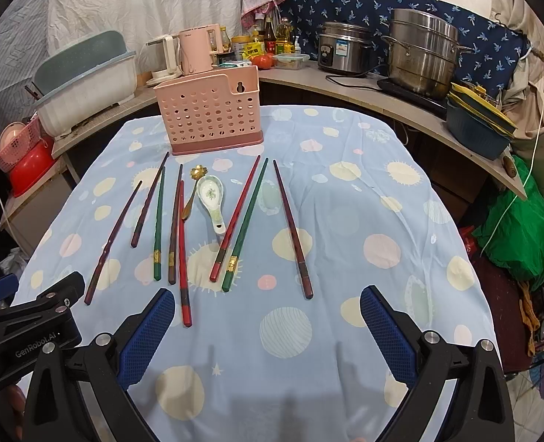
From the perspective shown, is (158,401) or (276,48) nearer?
(158,401)

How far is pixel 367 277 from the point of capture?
0.224 m

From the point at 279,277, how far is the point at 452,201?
76.2cm

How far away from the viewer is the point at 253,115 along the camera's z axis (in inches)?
15.20

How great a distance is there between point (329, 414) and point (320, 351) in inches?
2.36

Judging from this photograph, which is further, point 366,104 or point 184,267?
point 366,104

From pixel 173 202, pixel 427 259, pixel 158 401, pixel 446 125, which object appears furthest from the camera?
pixel 446 125

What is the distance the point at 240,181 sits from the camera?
0.344 metres

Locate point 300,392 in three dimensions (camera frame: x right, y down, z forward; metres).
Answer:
(0.024, 0.141, 0.149)

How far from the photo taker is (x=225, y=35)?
928 mm

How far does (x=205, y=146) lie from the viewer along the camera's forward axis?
414mm

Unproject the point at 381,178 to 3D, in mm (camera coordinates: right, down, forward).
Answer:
(174, -68, 332)

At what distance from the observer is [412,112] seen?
56.1 cm

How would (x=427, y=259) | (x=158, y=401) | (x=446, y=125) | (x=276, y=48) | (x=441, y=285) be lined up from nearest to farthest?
(x=158, y=401) → (x=441, y=285) → (x=427, y=259) → (x=446, y=125) → (x=276, y=48)

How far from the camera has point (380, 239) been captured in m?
0.254

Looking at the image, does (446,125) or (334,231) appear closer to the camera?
(334,231)

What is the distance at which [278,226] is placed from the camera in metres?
0.280

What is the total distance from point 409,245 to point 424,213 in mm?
71

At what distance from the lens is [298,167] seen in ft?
1.175

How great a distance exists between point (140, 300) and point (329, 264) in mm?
211

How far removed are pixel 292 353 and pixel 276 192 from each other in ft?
0.703

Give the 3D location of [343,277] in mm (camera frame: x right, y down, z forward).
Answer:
(75, 59, 227)

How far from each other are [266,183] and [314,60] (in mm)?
1351
